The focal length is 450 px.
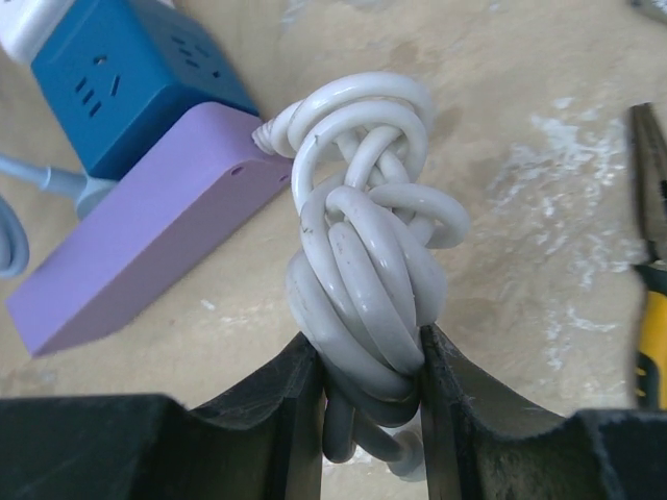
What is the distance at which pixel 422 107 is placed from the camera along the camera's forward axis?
0.445 ft

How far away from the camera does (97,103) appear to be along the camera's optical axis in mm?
194

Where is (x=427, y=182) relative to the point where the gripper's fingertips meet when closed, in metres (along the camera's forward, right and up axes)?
(0.065, 0.031, 0.060)

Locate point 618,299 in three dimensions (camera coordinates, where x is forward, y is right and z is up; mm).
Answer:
(188, 127, -22)

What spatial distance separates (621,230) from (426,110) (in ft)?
0.38

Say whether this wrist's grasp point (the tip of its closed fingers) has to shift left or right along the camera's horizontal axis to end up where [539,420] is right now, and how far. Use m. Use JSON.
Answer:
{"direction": "right", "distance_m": 0.018}

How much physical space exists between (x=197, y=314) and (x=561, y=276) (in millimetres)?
192

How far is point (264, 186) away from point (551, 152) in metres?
0.13

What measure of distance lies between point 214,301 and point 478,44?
18.8 centimetres

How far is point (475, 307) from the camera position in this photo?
0.21 meters

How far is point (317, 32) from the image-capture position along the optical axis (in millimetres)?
225

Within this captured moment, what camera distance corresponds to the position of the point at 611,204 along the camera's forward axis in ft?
0.61

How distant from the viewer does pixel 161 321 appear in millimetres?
270

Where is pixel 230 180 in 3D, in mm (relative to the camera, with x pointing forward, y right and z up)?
(196, -42, 29)

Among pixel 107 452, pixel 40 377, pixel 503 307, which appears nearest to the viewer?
pixel 107 452

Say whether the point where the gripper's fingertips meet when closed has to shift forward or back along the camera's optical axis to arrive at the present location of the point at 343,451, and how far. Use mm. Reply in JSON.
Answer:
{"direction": "back", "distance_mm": 26}

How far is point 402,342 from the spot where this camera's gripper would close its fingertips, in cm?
3.4

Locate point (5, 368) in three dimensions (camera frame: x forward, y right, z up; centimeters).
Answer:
(31.2, -21.0, -7.7)

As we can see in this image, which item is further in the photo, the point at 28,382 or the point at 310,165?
the point at 28,382

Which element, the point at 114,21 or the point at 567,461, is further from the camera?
the point at 114,21

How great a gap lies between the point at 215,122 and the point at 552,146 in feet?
0.48

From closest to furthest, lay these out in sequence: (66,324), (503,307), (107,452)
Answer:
(107,452), (503,307), (66,324)

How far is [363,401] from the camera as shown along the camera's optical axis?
11.9cm

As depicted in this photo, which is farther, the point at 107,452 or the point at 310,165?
the point at 310,165

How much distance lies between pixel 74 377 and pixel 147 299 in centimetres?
8.6

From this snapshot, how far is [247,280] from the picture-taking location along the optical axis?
9.80 inches

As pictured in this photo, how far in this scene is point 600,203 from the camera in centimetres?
18.8
